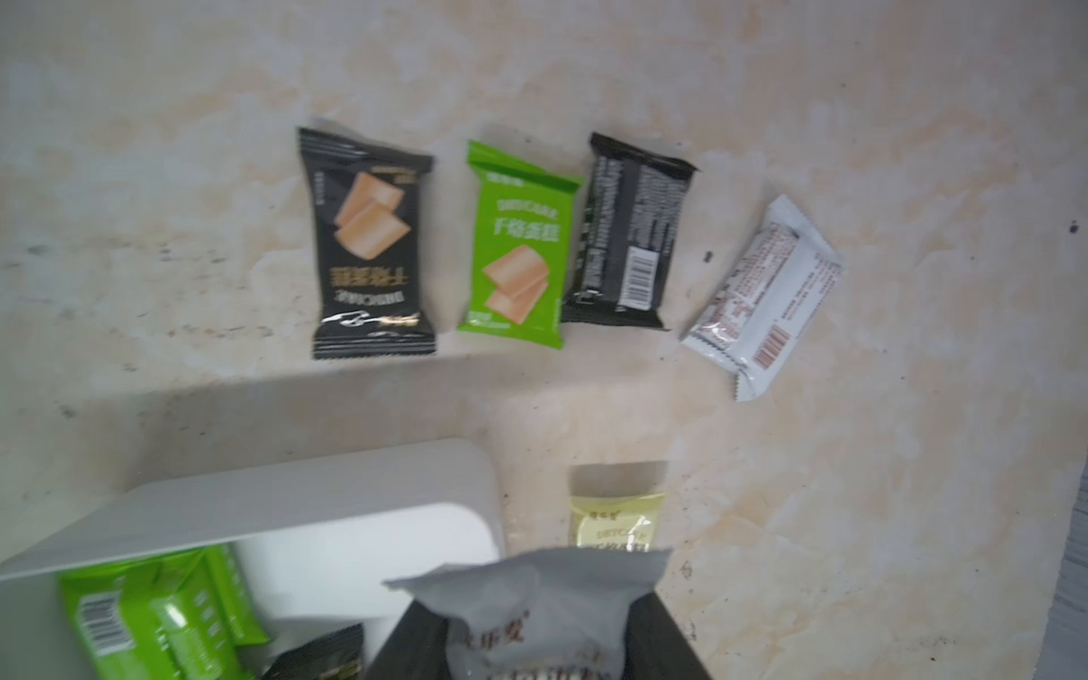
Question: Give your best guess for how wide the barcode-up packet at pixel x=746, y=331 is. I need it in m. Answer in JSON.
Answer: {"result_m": 0.047}

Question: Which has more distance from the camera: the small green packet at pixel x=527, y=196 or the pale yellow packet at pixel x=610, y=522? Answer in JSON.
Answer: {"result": "pale yellow packet"}

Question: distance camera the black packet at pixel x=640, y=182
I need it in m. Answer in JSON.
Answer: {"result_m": 0.175}

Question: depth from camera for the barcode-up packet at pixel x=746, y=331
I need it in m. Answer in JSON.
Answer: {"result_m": 0.193}

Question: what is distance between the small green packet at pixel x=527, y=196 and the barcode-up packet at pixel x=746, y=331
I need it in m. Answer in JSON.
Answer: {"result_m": 0.125}

